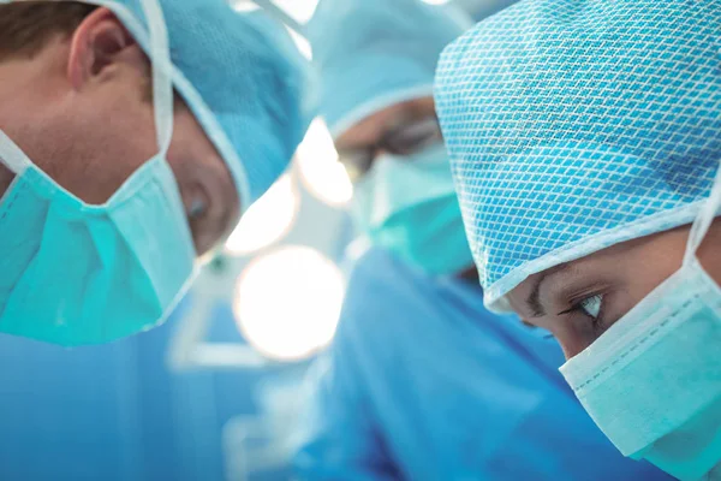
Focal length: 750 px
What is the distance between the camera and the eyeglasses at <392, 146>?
0.82 m from the camera.
